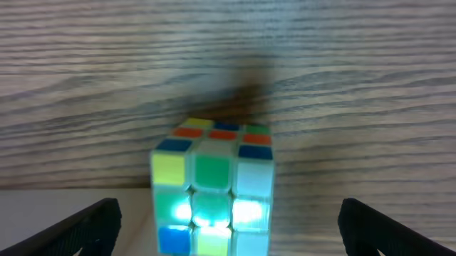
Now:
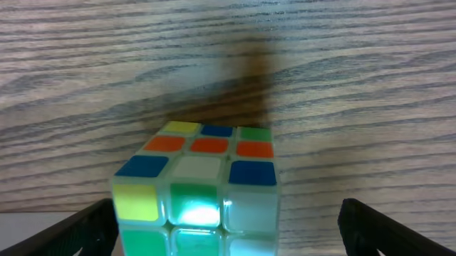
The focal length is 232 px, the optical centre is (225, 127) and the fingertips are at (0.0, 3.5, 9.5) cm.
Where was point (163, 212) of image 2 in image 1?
[188, 177]
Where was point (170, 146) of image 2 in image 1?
[192, 134]
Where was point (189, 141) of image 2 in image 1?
[206, 132]
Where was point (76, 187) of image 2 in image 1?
[104, 171]
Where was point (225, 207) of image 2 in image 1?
[234, 175]
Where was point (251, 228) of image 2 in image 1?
[253, 192]
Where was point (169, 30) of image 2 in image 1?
[193, 46]
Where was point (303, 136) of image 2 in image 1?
[296, 135]
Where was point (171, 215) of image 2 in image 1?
[194, 180]
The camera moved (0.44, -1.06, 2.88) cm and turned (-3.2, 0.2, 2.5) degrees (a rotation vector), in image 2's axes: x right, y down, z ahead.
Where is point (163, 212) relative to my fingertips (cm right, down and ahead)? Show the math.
Same point in image 1: (188, 177)
Lens distortion: small
Without the rotation = (188, 177) rotated by (3.2, -0.2, -2.5) degrees = (189, 165)
Parallax in y = 165 - 212 = -47 px
Pixels from centre = 165 - 127 = 38 px
Depth = (focal length * move down - pixels from centre * move ahead) / parallax = (232 * (-1.06) - 38 * 2.88) / (-47) = (-245.92 - 109.44) / (-47) = -355.36 / (-47) = 7.6 cm
Right of the camera = (x - centre x) * depth / focal length = (163 - 225) * 7.6 / 232 = -2.0 cm
Down from the camera = (y - centre y) * depth / focal length = (212 - 127) * 7.6 / 232 = 2.8 cm
Offset = (right, down, depth) - fingertips = (-2.0, 2.8, 7.6) - (0.0, 3.5, 9.5) = (-2.0, -0.7, -1.9) cm
Would closing now pinch that exact spot? maybe
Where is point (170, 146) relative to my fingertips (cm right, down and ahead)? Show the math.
Same point in image 1: (192, 134)
Lens distortion: small
Without the rotation = (192, 134) rotated by (3.2, -0.2, -2.5) degrees = (191, 122)
Parallax in y = 122 - 146 = -24 px
Pixels from centre = 122 - 127 = -5 px
Depth = (focal length * move down - pixels from centre * move ahead) / parallax = (232 * (-1.06) - (-5) * 2.88) / (-24) = (-245.92 - (-14.4)) / (-24) = -231.52 / (-24) = 9.6 cm
Right of the camera = (x - centre x) * depth / focal length = (170 - 225) * 9.6 / 232 = -2.3 cm
Down from the camera = (y - centre y) * depth / focal length = (146 - 127) * 9.6 / 232 = 0.8 cm
Offset = (right, down, depth) - fingertips = (-2.3, 0.8, 9.6) - (0.0, 3.5, 9.5) = (-2.3, -2.7, 0.1) cm
Would closing now pinch that exact spot? no
